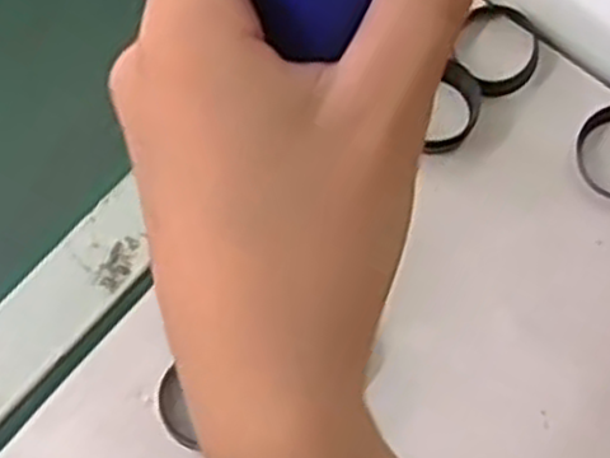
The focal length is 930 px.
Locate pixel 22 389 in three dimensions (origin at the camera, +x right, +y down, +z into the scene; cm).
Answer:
(-12.2, 7.1, 41.4)

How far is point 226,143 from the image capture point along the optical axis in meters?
0.19

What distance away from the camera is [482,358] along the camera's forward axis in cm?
40.0

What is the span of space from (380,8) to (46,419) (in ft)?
0.88

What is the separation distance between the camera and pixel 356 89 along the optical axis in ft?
0.64

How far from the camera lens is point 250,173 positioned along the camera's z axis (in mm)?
192

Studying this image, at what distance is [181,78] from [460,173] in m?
0.25

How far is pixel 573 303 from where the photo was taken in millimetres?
405

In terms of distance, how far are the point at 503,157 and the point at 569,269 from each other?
0.06 metres

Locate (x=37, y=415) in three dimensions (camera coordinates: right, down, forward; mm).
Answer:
(-111, 79, 398)

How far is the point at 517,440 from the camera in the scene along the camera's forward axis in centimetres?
39.1

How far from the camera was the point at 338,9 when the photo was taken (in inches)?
8.03

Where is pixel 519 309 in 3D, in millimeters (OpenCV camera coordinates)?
(95, 36, 405)

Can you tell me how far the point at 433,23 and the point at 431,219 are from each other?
0.749 ft

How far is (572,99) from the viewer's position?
1.418 feet

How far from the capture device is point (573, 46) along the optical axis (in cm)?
43.6
